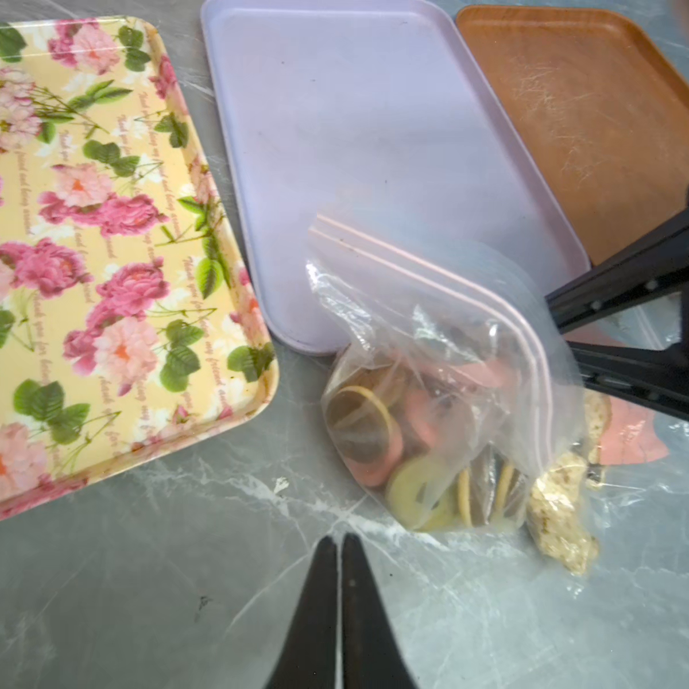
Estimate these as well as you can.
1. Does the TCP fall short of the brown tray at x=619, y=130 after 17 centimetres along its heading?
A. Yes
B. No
A
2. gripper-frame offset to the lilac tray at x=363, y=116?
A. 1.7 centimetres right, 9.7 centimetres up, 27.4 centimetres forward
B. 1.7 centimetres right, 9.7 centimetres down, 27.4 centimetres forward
A
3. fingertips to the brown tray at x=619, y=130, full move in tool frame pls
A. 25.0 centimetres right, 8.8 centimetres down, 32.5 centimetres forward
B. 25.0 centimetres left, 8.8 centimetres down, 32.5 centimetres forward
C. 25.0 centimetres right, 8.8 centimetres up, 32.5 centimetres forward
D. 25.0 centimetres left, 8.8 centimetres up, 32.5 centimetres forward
C
